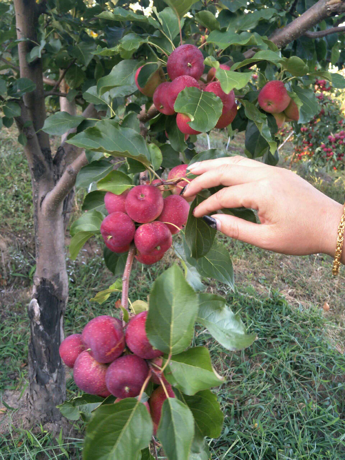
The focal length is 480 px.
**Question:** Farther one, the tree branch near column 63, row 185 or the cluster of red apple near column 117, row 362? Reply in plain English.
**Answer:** Comparing the cluster of red apple near column 117, row 362 and the tree branch near column 63, row 185, the more distant object is the tree branch.

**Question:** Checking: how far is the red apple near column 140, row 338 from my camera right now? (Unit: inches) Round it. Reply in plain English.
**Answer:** Looking through the camera, the red apple near column 140, row 338 is about 17 inches away.

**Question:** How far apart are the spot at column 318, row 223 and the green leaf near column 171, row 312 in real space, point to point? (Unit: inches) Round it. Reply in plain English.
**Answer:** The distance from the spot at column 318, row 223 to the green leaf near column 171, row 312 is 8 inches.

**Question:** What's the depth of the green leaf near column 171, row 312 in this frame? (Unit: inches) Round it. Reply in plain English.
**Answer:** The camera sees the green leaf near column 171, row 312 at a depth of 16 inches.

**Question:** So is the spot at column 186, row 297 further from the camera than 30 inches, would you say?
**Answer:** nope

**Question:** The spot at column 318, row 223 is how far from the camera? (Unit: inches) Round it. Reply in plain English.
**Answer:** From the viewpoint of this photo, the spot at column 318, row 223 is 20 inches away.

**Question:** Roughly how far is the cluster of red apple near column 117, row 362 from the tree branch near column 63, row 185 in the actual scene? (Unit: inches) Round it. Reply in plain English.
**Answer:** The vector from the cluster of red apple near column 117, row 362 to the tree branch near column 63, row 185 has a length of 21 inches.

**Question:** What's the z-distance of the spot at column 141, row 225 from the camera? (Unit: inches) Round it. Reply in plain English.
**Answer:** Seen from the camera, the spot at column 141, row 225 lies at a depth of 20 inches.

